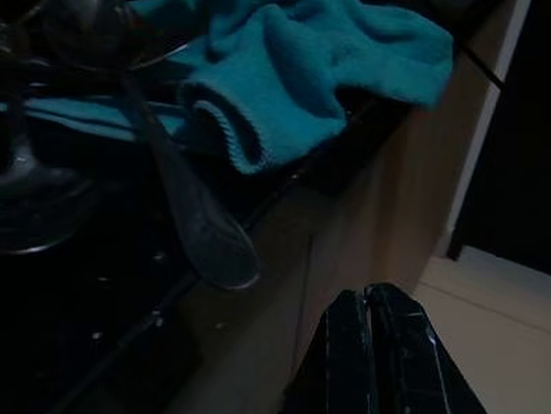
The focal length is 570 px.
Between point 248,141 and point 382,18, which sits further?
point 382,18

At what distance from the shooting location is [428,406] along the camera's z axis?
70mm

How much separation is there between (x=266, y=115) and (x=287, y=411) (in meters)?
0.15

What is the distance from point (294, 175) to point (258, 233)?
0.03 meters

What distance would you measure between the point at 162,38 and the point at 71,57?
0.139 feet

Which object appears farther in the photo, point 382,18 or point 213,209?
point 382,18

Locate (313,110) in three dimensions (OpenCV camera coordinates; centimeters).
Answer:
(1.7, -4.3, 25.2)

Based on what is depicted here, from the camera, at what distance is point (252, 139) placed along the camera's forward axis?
20.7 cm

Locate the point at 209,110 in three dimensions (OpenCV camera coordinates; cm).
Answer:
(-2.3, -3.5, 20.9)

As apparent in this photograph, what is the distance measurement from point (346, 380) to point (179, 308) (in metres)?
0.11

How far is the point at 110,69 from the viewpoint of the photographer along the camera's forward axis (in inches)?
10.08

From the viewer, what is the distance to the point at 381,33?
0.30 metres

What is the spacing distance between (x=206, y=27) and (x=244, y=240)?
0.14 m

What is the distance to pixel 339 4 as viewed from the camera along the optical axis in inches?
11.67

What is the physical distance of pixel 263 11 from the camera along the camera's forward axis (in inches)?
10.36

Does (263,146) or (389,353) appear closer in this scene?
(389,353)

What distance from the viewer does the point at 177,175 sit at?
0.19 m

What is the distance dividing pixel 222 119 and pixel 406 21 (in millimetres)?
155

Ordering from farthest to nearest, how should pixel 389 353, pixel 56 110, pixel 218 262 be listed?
1. pixel 56 110
2. pixel 218 262
3. pixel 389 353

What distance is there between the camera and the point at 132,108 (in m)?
0.24

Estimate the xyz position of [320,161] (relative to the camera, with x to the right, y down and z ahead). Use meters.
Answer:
(0.020, -0.020, 0.247)

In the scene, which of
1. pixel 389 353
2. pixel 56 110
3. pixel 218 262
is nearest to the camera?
pixel 389 353

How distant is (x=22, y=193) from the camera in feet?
0.61
